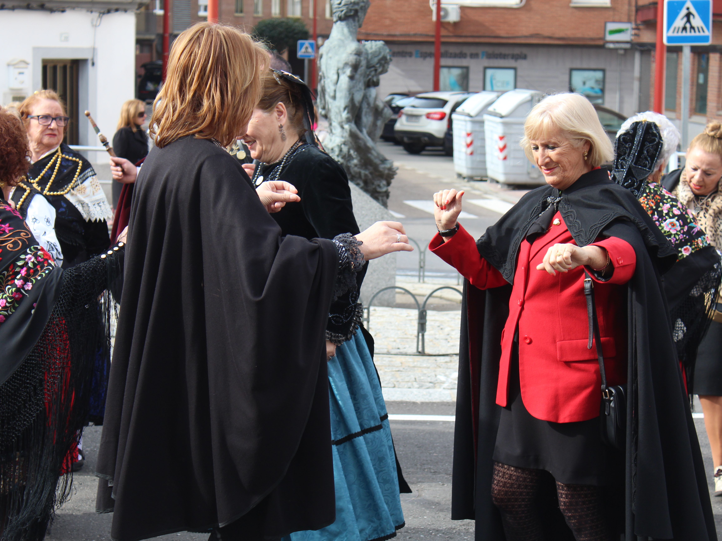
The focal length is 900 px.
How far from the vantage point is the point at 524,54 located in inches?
1645

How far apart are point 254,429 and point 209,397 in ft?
0.49

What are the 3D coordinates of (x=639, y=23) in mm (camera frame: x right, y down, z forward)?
(10640, -9464, 34259)

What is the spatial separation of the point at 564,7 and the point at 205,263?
136 ft

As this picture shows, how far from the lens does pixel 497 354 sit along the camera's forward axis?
3180mm

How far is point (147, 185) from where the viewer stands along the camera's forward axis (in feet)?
7.81

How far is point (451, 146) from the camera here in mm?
24658

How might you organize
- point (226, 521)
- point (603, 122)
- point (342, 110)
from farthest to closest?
point (603, 122) → point (342, 110) → point (226, 521)

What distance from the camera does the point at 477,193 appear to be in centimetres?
1733

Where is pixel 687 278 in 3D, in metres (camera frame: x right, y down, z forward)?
(1.24, 0.03, 3.41)

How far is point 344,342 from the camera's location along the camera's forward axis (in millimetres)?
3010

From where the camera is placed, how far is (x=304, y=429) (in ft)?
7.96

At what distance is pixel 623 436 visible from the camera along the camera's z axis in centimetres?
274

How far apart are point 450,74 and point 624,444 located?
40731 millimetres

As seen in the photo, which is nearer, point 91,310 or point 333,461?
point 333,461

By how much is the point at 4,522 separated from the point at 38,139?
8.01ft

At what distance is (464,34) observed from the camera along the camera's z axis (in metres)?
41.5

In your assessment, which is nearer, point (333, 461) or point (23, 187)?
point (333, 461)

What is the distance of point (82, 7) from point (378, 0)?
995 inches

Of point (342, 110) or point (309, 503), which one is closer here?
point (309, 503)

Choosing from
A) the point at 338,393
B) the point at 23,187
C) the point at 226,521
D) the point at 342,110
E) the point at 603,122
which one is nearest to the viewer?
the point at 226,521

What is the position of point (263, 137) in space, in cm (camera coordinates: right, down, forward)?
(-33, -45, 305)

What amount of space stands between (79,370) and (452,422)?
2945 millimetres
